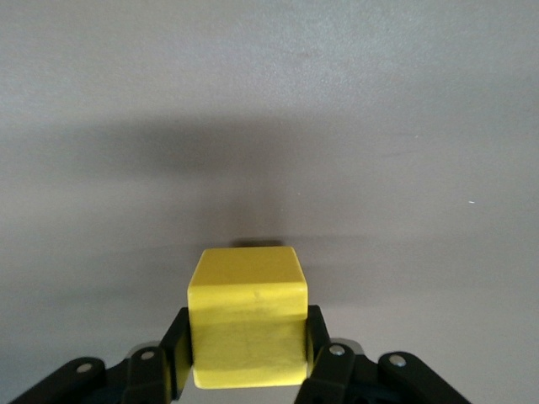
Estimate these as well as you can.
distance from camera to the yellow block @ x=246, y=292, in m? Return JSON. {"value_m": 0.134}
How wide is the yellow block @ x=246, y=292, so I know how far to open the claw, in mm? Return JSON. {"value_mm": 49}
